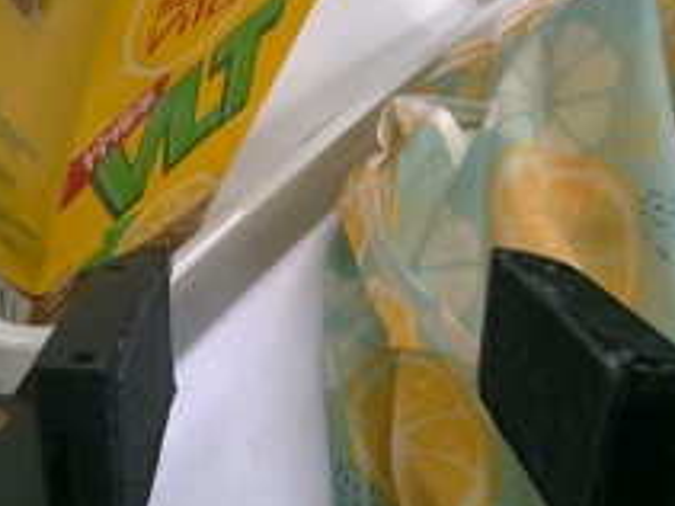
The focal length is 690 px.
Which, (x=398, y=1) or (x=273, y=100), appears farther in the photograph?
(x=398, y=1)

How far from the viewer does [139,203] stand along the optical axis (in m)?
0.147

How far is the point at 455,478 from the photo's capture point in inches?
5.77

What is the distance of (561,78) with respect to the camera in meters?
0.181

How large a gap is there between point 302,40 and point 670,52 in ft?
0.440

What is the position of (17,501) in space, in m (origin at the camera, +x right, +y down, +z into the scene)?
(-0.028, 0.021, 0.056)

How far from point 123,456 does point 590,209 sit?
127 mm

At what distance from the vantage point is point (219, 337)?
0.184 metres

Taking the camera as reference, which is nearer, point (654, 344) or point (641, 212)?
point (654, 344)

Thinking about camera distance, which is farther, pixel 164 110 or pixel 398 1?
pixel 398 1

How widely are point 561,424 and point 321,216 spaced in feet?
0.471

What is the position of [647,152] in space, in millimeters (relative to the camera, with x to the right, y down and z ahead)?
(67, -22, 160)

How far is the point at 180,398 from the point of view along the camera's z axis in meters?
0.169

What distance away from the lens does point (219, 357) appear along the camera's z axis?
18.1 centimetres

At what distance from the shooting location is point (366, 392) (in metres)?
0.184

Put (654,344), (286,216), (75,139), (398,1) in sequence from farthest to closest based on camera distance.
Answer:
(398,1)
(286,216)
(75,139)
(654,344)

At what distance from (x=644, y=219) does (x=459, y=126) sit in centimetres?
6.5

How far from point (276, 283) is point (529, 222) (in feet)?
0.248

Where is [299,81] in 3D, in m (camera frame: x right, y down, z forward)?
(-0.015, -0.063, 0.258)

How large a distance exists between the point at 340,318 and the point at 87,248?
8.0cm

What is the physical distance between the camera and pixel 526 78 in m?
0.188

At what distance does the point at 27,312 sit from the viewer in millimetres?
140

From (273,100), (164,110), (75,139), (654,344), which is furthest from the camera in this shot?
(273,100)
